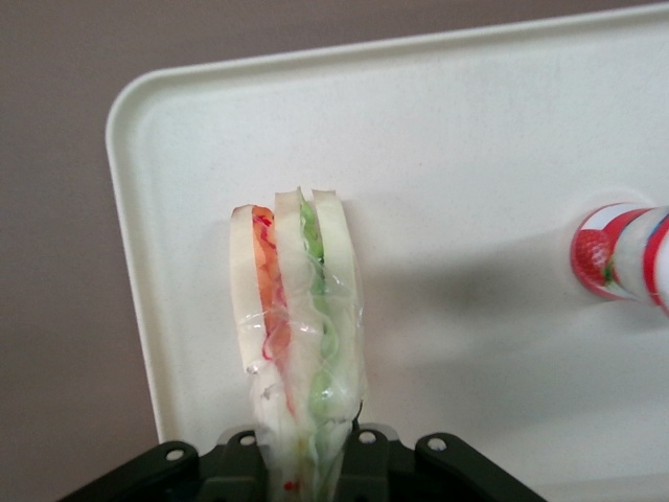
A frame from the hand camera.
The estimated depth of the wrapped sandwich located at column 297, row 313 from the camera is 128 mm.
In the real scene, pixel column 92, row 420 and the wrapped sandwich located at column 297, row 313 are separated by 182 mm, point to point.
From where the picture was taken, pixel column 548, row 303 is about 220 mm away.
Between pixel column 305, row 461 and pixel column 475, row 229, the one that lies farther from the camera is pixel column 475, row 229.
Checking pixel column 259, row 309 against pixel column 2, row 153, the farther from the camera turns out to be pixel column 2, row 153.
